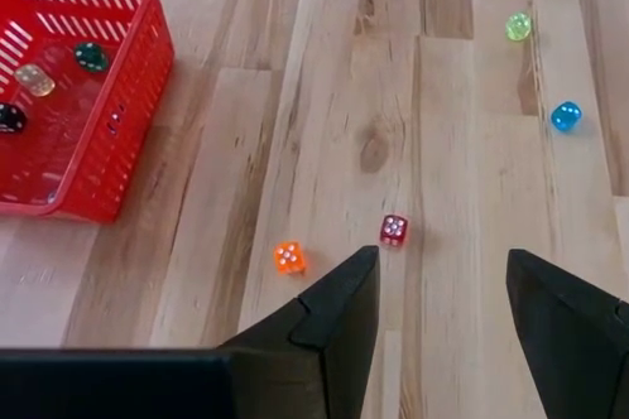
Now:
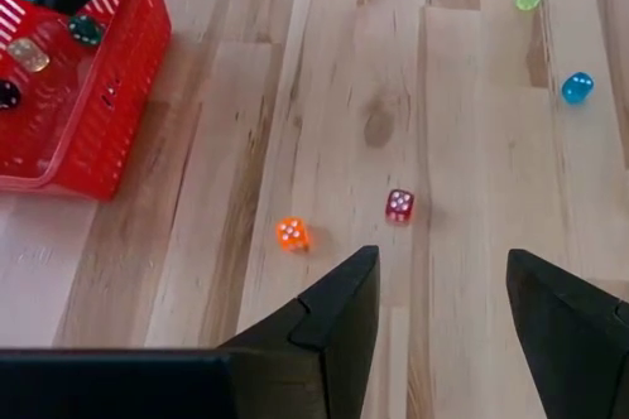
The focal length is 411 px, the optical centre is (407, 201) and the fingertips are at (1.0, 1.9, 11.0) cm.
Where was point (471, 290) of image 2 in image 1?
[462, 313]
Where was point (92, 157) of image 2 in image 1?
[97, 181]
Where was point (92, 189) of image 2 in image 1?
[96, 213]
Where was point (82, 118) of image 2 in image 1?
[90, 143]
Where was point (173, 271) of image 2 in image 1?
[172, 293]
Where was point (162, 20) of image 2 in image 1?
[166, 48]
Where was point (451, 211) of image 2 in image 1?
[443, 235]
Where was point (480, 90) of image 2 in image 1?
[473, 118]
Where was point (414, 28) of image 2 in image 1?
[410, 57]
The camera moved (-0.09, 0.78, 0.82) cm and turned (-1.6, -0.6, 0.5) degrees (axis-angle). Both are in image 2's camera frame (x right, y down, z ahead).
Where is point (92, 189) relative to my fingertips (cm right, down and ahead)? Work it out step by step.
Match in image 1: (96, 213)
Lens distortion: small
Corrected for the turn = (96, 213) rotated by (1.6, 0.6, -0.5) degrees = (103, 204)
Disparity in y = 204 - 189 = 15 px
Pixels from centre = 204 - 201 = 3 px
Depth = (focal length * move down - pixels from centre * move ahead) / disparity = (411 * 0.78 - 3 * 0.82) / 15 = (320.58 - 2.46) / 15 = 318.12 / 15 = 21.2 cm
Right of the camera ~ -16.4 cm
Down from the camera ~ -0.6 cm
Offset = (right, down, depth) - fingertips = (-16.4, -0.6, 21.2) - (1.0, 1.9, 11.0) = (-17.4, -2.5, 10.2) cm
Between the fingers? no
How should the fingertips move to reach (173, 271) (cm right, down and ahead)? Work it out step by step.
Match in image 1: (172, 293)
Lens distortion: small
Corrected for the turn = (172, 293) rotated by (1.6, 0.6, -0.5) degrees = (180, 283)
Disparity in y = 283 - 271 = 12 px
Pixels from centre = 283 - 201 = 82 px
Depth = (focal length * move down - pixels from centre * move ahead) / disparity = (411 * 0.78 - 82 * 0.82) / 12 = (320.58 - 67.24) / 12 = 253.34 / 12 = 21.1 cm
Right of the camera ~ -12.1 cm
Down from the camera ~ 3.7 cm
Offset = (right, down, depth) - fingertips = (-12.1, 3.7, 21.1) - (1.0, 1.9, 11.0) = (-13.1, 1.8, 10.1) cm
Between the fingers? no
